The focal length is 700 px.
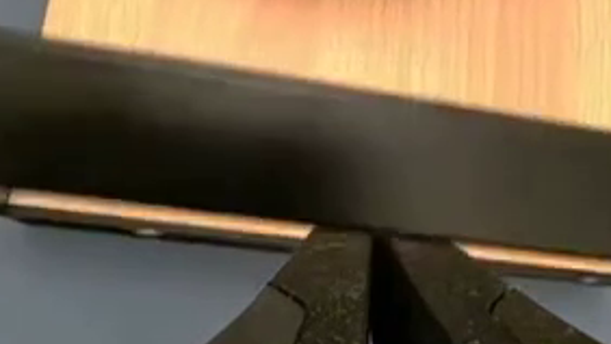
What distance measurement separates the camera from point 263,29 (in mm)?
209

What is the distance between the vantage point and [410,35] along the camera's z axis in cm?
21.7

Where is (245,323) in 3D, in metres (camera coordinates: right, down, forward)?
(-0.006, 0.014, 0.069)

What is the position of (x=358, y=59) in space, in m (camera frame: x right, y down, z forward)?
(0.016, -0.034, 0.211)

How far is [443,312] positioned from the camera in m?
0.07

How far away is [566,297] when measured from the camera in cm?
27.4

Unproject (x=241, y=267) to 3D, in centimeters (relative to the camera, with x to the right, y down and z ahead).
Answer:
(-2.2, 3.2, 24.4)

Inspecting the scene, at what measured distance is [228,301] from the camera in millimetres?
241

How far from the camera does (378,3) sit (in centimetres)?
21.7

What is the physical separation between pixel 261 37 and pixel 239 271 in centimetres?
8.2

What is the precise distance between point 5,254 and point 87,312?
3.2 centimetres

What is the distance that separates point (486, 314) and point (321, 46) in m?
0.15

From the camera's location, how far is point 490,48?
22.2 cm

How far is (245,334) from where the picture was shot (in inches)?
2.63

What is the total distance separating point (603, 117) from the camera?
226 mm
